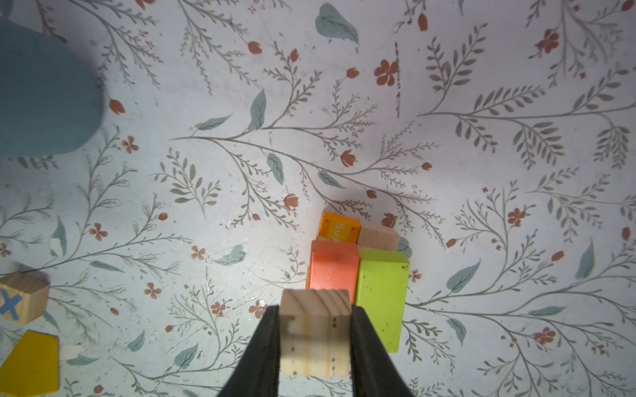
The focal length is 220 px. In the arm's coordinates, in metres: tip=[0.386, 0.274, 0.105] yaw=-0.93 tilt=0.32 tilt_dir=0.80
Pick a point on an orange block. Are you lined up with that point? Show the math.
Orange block: at (334, 263)
Going straight down, the gripper lands at: (313, 320)
Gap right in the image: about 0.011 m
Gap up in the image: about 0.006 m
Image right, in the arm's axes = (cos(yaw), sin(yaw)) = (cos(-0.93), sin(-0.93)) = (0.598, -0.802)
Image up, in the arm's axes = (-sin(yaw), cos(yaw)) = (0.802, 0.598)
Move = gap right * image right + gap up * image up = 0.011 * (0.598, -0.802) + 0.006 * (0.802, 0.598) = (0.011, -0.005) m
Target = tip + move = (0.386, 0.274) + (0.011, -0.005) = (0.397, 0.269) m
Length of the move = sqrt(0.011^2 + (-0.005)^2) = 0.012 m
Lined up (within 0.02 m)? 0.012 < 0.02, so yes
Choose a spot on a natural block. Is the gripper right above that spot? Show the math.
Natural block: at (314, 312)
Going straight down, the gripper lands at: (313, 320)
Gap right in the image: about 0.001 m
Gap up in the image: about 0.009 m
Image right, in the arm's axes = (cos(yaw), sin(yaw)) = (cos(-0.93), sin(-0.93)) = (0.598, -0.802)
Image up, in the arm's axes = (-sin(yaw), cos(yaw)) = (0.802, 0.598)
Move = gap right * image right + gap up * image up = 0.001 * (0.598, -0.802) + 0.009 * (0.802, 0.598) = (0.008, 0.005) m
Target = tip + move = (0.386, 0.274) + (0.008, 0.005) = (0.394, 0.279) m
Length of the move = sqrt(0.008^2 + 0.005^2) = 0.009 m
Lined up (within 0.02 m)? 0.009 < 0.02, so yes
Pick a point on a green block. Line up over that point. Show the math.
Green block: at (385, 266)
Going straight down, the gripper lands at: (313, 320)
Gap right in the image: about 0.042 m
Gap up in the image: about 0.004 m
Image right, in the arm's axes = (cos(yaw), sin(yaw)) = (cos(-0.93), sin(-0.93)) = (0.598, -0.802)
Image up, in the arm's axes = (-sin(yaw), cos(yaw)) = (0.802, 0.598)
Move = gap right * image right + gap up * image up = 0.042 * (0.598, -0.802) + 0.004 * (0.802, 0.598) = (0.028, -0.031) m
Target = tip + move = (0.386, 0.274) + (0.028, -0.031) = (0.414, 0.243) m
Length of the move = sqrt(0.028^2 + (-0.031)^2) = 0.042 m
Lined up to begin with (within 0.02 m)? 0.042 >= 0.02, so no
